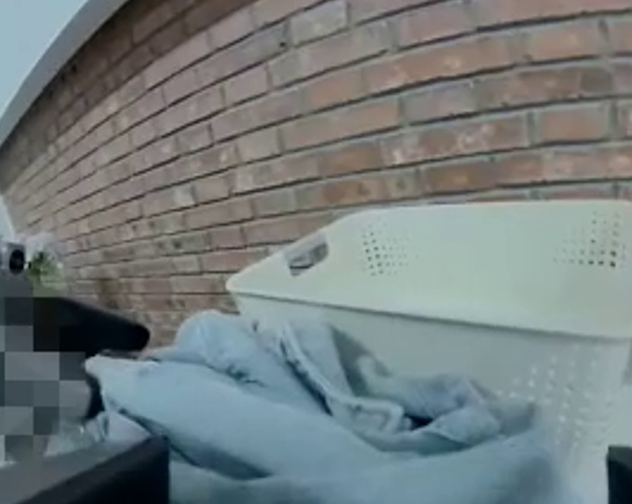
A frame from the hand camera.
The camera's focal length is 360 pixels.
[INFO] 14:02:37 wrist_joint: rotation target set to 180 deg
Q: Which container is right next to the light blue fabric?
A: Basket
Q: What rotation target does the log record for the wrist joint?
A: The log records a wrist joint rotation target of 180 degrees.
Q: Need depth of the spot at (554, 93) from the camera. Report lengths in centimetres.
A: 39.8 cm.
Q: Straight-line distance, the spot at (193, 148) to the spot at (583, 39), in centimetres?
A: 74.4 cm.
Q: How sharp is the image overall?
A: Soft and slightly blurry
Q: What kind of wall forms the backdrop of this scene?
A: The backdrop is a wall of reddish-brown bricks with pale mortar.
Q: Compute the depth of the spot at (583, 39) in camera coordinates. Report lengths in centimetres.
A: 35.3 cm.
